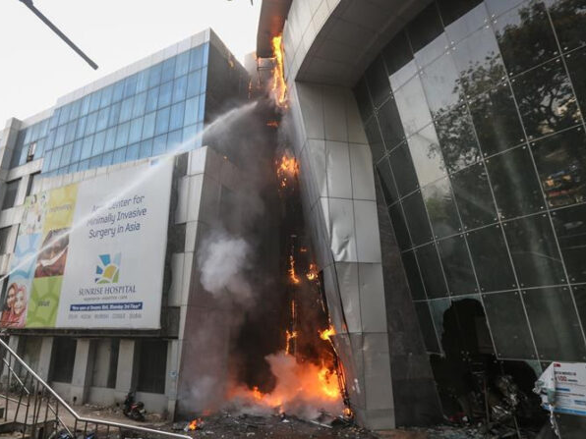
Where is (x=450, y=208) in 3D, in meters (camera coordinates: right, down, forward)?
(4.09, -0.29, 10.23)

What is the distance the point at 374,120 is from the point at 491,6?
4512mm

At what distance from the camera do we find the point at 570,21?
309 inches

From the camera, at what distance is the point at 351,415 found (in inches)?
473

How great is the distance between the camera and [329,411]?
1300cm

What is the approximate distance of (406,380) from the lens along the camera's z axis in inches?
447

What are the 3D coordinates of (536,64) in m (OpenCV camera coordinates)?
(5.08, -3.26, 8.34)

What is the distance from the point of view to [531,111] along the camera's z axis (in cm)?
845

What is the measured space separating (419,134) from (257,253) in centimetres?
1009

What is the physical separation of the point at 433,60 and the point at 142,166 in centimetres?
1240

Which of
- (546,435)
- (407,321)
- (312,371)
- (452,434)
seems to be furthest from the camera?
(312,371)

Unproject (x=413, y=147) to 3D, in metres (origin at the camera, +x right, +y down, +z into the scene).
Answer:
(3.44, -2.07, 11.19)

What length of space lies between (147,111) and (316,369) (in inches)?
585

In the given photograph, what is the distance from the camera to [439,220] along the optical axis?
1061 centimetres

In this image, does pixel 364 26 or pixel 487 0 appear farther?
pixel 364 26

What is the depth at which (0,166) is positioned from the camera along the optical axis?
2571 cm

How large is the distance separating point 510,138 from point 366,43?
217 inches

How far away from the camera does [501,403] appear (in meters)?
9.59

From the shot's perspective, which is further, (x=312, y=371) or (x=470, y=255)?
(x=312, y=371)

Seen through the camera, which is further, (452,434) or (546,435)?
(452,434)

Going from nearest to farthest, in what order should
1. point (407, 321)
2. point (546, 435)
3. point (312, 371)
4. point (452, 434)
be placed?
point (546, 435), point (452, 434), point (407, 321), point (312, 371)

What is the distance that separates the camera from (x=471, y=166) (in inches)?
378

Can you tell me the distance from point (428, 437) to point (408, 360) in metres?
2.08
